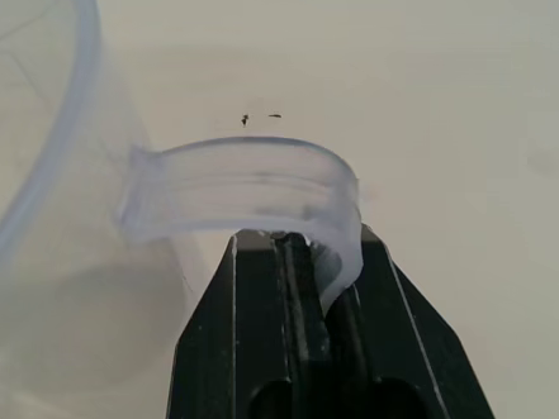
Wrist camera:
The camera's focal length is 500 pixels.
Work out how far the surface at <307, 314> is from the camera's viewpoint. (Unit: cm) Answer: Its depth is about 6.4 centimetres.
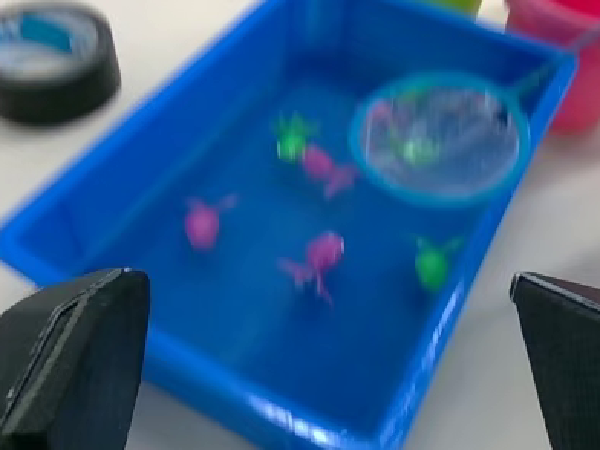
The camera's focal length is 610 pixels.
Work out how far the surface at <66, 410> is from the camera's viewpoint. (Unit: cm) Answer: Its depth is about 6.0 centimetres.
